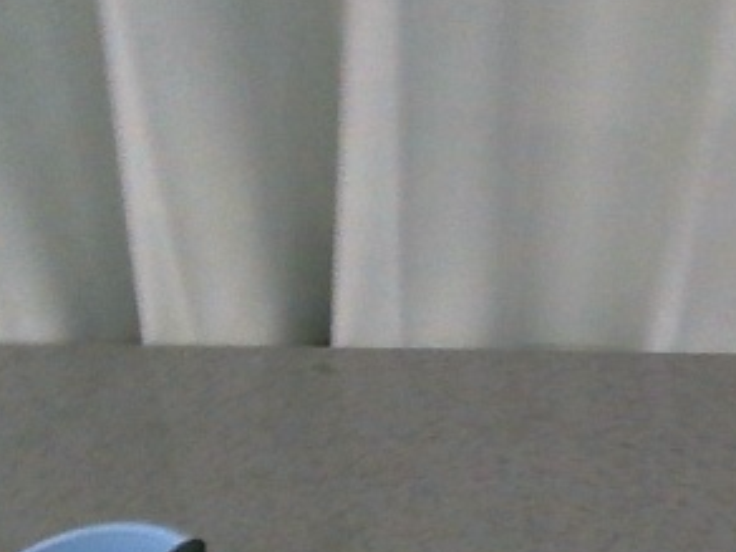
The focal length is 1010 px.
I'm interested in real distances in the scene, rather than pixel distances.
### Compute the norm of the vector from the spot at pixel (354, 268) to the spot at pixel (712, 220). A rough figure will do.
roughly 22 centimetres

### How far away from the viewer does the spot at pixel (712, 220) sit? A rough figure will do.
roughly 59 centimetres

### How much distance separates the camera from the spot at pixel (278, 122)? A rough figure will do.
roughly 62 centimetres

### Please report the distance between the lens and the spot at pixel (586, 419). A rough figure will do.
roughly 57 centimetres

